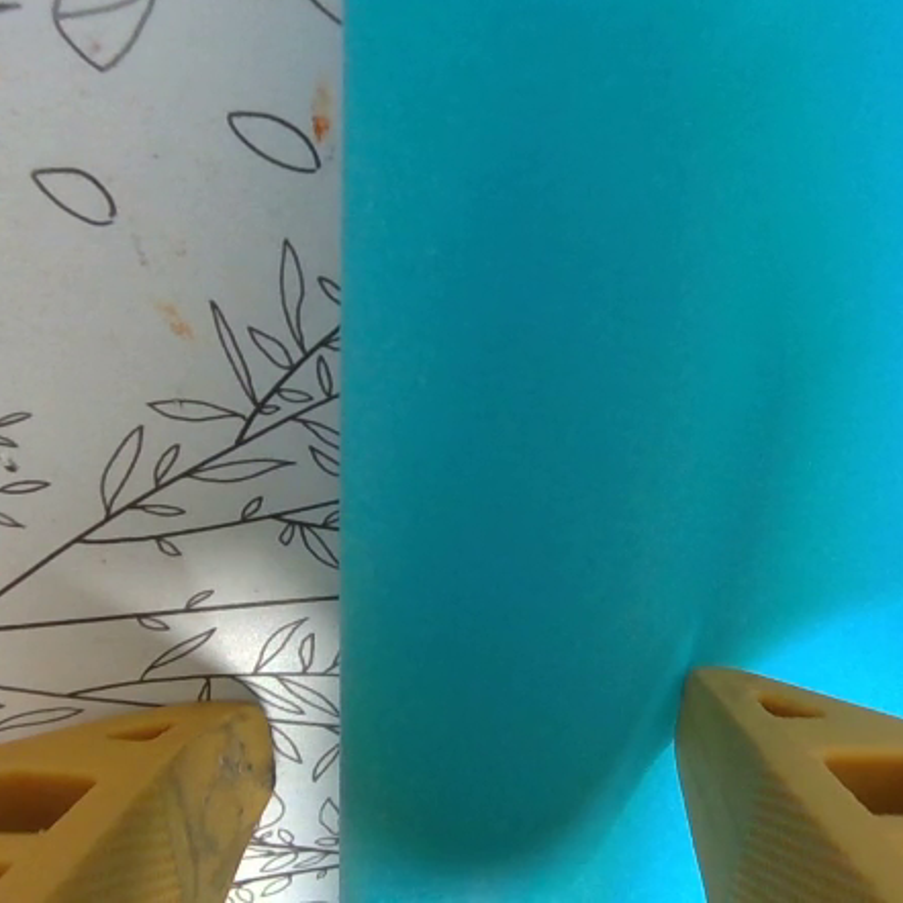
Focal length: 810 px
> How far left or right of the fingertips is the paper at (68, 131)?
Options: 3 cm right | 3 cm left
3 cm left
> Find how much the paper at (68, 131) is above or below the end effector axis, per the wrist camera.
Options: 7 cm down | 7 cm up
7 cm up
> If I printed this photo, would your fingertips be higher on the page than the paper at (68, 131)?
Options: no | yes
no
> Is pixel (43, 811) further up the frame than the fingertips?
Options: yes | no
no
